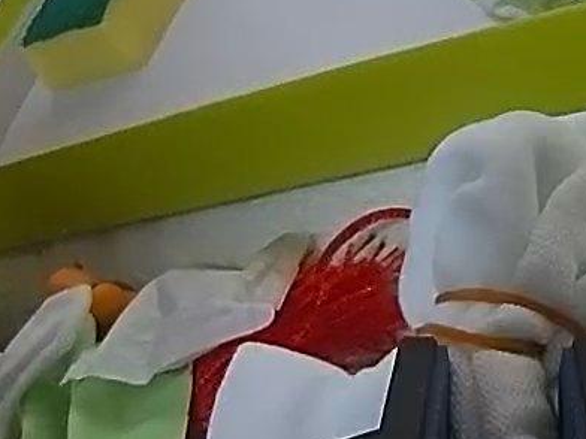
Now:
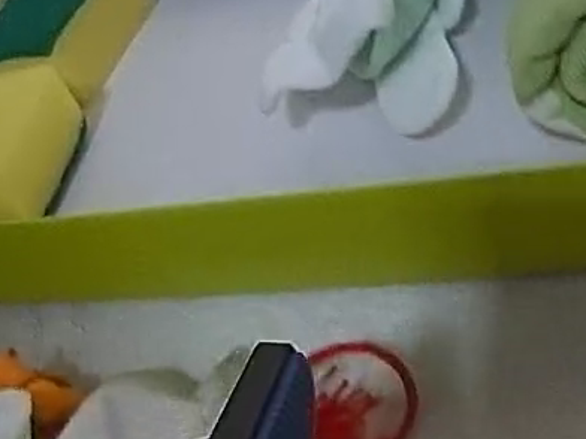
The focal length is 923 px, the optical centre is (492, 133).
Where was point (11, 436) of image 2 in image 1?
[72, 324]
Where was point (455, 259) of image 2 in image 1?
hidden
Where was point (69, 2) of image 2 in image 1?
out of view
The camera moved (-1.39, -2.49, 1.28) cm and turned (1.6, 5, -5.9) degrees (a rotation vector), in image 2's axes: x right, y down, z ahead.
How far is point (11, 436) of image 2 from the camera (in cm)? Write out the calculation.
Same point in image 1: (72, 324)
Lens distortion: too large to triangulate
Estimated depth ≈ 15.7 cm
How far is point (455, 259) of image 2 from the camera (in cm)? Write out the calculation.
Same point in image 1: hidden, so can't triangulate
Estimated depth ≈ 19.3 cm
